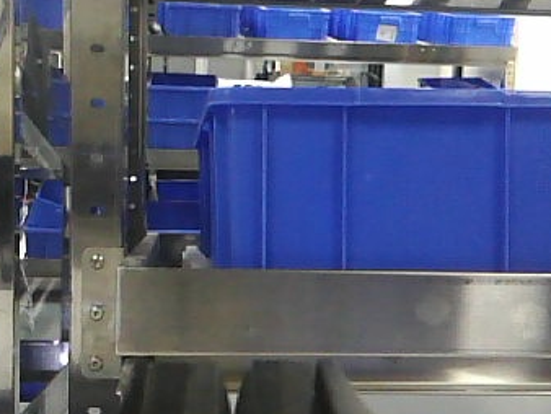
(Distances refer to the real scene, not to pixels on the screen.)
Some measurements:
Quick check: how far is pixel (119, 297) from pixel (266, 372)? -> 54.8 centimeters
Which is more close to camera, pixel (266, 372) or pixel (74, 229)? -> pixel (266, 372)
From this vantage point, how far off is pixel (225, 281)? -> 64.9 centimeters
what is distance between pixel (225, 281) and pixel (369, 98) -> 18.9 centimeters
How far away from the viewer does pixel (369, 98) sit? -> 66.1 centimeters
What's the distance between pixel (507, 123) and pixel (74, 229)? -> 39.8 centimeters
Is the separation between pixel (119, 297) and the camera under 100 centimeters? -> yes
